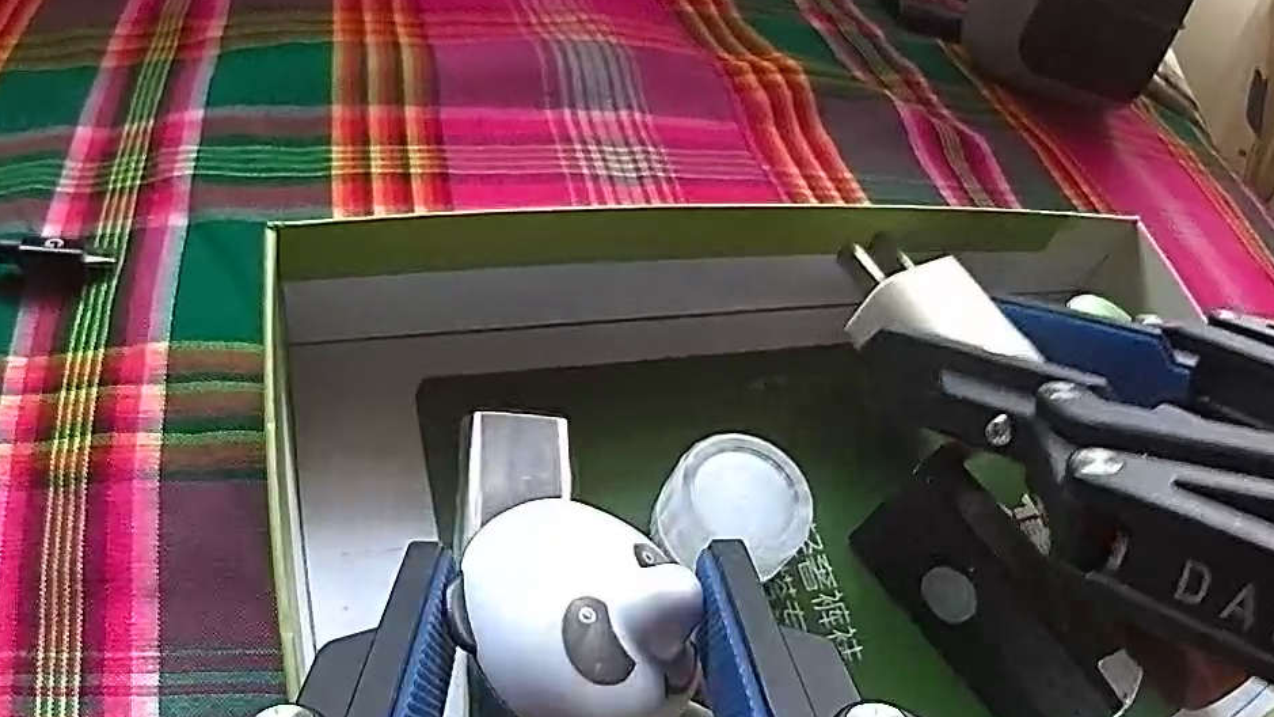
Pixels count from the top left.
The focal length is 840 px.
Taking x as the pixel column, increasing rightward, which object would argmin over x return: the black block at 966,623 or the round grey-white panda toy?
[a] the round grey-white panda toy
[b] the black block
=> a
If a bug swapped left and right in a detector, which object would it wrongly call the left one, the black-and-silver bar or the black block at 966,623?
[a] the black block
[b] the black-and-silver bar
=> a
